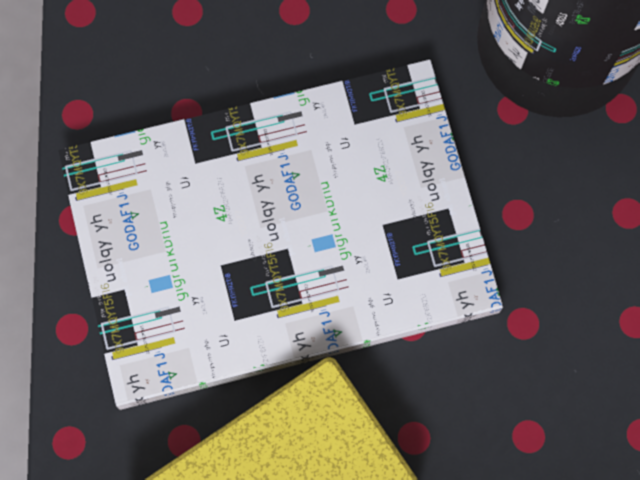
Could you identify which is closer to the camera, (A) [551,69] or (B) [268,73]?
(A) [551,69]

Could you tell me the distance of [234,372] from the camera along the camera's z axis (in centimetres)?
63.3

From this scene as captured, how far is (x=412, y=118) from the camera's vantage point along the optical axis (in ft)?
2.171

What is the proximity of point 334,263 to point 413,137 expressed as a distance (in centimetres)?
6.8

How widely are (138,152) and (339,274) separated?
0.106 metres

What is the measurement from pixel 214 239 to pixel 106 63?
0.337 ft

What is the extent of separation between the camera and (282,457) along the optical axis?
1.982 feet

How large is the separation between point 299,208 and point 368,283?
46 mm

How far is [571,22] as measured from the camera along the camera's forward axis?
1.876 ft

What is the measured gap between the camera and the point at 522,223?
2.178 feet

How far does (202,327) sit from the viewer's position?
2.093 feet

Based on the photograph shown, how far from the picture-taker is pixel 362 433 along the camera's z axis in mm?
607

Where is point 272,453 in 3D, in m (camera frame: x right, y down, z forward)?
(-0.020, 0.088, 0.605)

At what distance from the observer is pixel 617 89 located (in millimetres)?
661

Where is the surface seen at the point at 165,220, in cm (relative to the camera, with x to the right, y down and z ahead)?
(-6.9, -0.9, 64.9)

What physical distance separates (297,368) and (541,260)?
120 millimetres

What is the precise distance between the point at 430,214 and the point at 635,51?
0.114m

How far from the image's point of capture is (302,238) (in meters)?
0.648

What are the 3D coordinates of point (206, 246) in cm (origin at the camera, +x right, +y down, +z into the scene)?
(-5.0, 0.3, 64.7)
